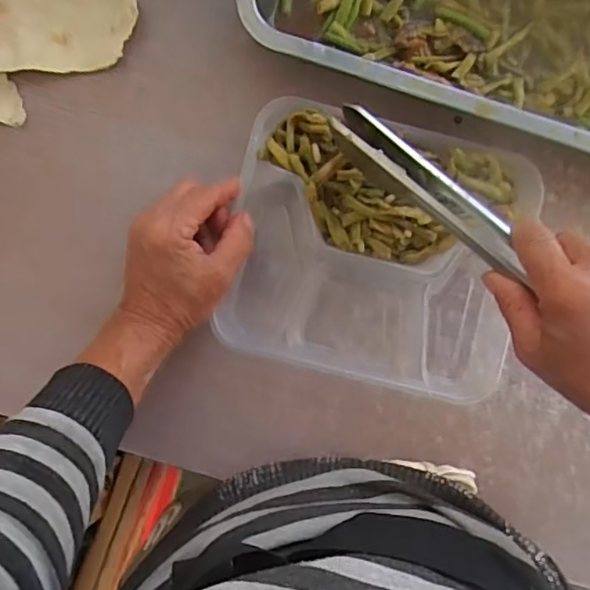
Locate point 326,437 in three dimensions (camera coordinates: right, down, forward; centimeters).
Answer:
(2.4, 10.6, 44.4)

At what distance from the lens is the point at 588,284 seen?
11.73 inches

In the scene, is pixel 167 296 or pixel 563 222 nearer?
pixel 167 296

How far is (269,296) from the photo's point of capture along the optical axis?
1.430 feet

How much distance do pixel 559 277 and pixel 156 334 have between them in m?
0.242

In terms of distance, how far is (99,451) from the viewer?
0.343 metres

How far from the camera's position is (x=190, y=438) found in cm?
43.6

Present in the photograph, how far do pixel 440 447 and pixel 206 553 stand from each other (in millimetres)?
201

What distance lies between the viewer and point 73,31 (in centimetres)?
44.1

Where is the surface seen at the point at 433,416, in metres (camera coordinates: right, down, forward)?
(0.103, 0.091, 0.447)

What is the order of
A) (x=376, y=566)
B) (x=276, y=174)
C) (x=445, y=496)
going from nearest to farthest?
(x=376, y=566), (x=445, y=496), (x=276, y=174)

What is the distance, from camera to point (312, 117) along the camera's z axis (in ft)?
1.378

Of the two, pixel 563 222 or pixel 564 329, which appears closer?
pixel 564 329

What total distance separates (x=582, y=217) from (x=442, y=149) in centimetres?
12.8

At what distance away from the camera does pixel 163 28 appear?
0.451 metres

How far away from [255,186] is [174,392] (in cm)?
16.0

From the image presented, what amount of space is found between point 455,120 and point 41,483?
0.374 metres

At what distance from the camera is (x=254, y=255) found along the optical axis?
0.436 meters

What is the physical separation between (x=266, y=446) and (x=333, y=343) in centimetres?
9.1

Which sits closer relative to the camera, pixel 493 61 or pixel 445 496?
pixel 445 496

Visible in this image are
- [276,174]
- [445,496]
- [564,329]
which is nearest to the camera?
[564,329]

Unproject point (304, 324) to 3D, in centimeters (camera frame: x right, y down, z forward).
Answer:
(0.7, 2.2, 44.2)

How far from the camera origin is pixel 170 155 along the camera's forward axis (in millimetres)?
463
